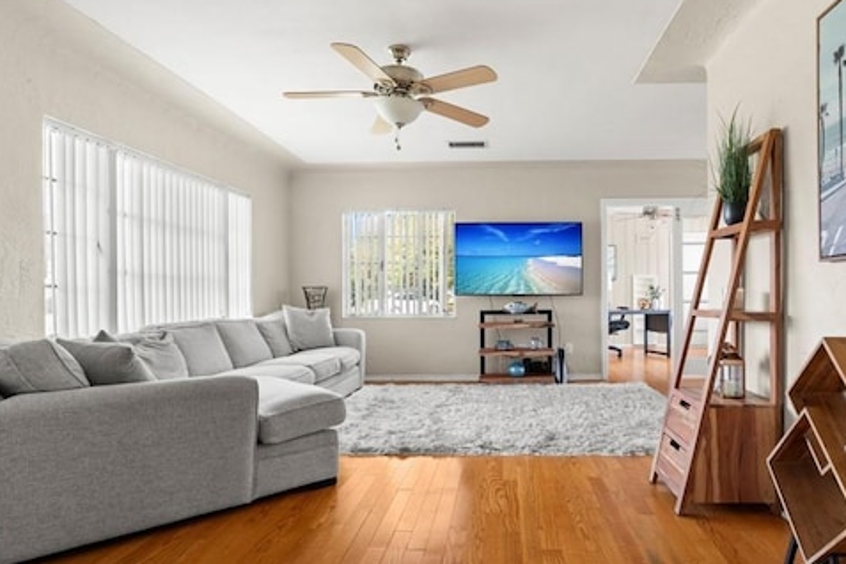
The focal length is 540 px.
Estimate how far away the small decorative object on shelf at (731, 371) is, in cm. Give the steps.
Opposite edges: (731, 343), (731, 399)
Real span ≈ 26.9 cm
Span in pixels = 399 - 343 = 56 px
Depth = focal length * real span / span in pixels = 540 * 26.9 / 56 = 259.4 cm
